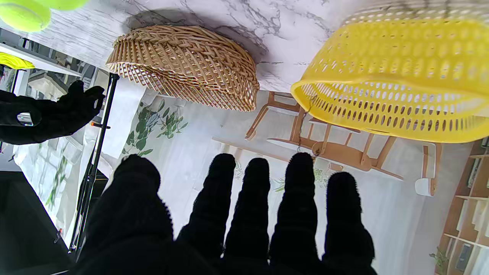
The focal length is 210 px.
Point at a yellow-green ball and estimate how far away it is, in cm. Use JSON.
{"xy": [23, 13], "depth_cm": 29.2}
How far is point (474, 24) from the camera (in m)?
0.14
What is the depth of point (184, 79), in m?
0.50
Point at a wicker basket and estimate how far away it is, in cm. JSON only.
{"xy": [183, 64], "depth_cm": 26.4}
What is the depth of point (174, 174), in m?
0.90
